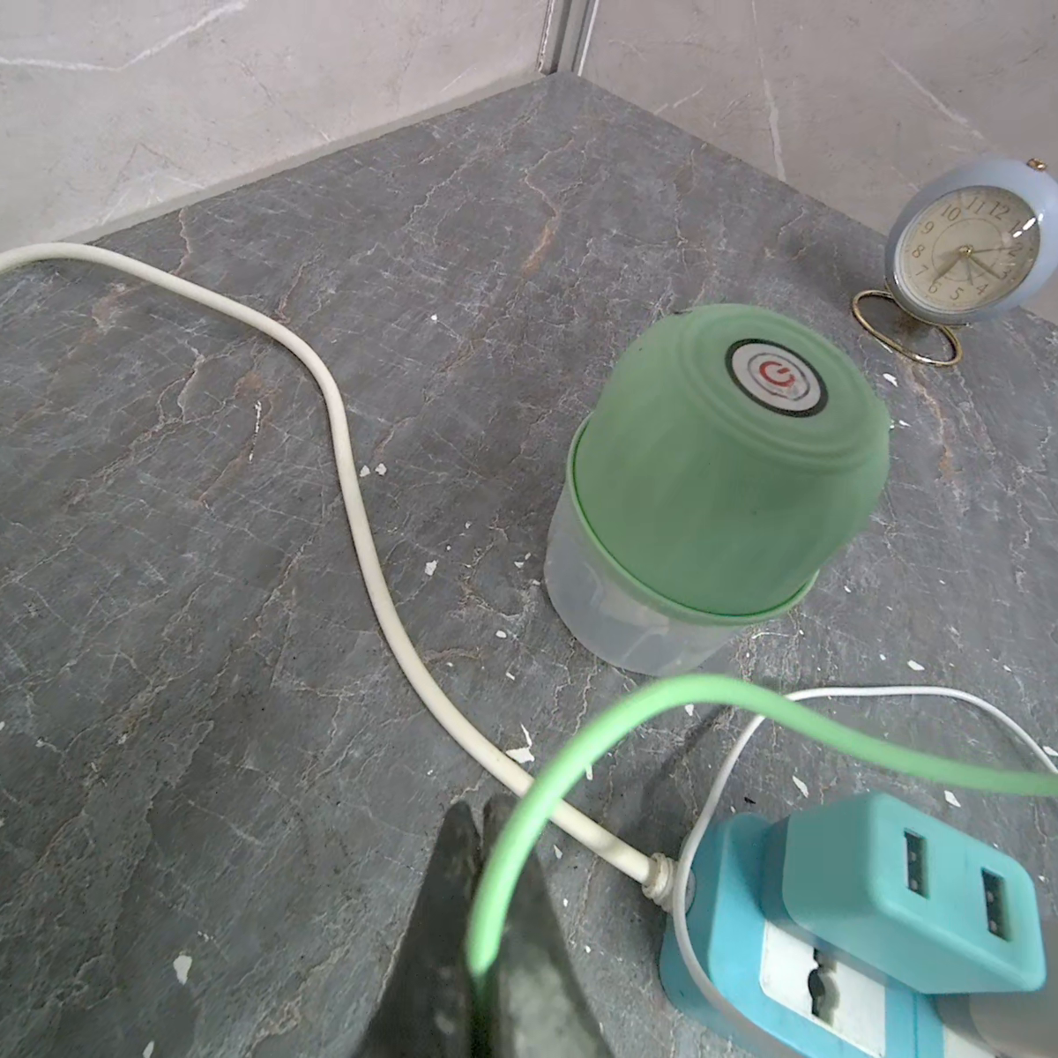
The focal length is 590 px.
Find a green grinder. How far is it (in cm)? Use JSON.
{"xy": [728, 457], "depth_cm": 15.1}
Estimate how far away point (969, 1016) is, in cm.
14.6
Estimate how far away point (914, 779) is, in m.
0.225
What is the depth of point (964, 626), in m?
0.270
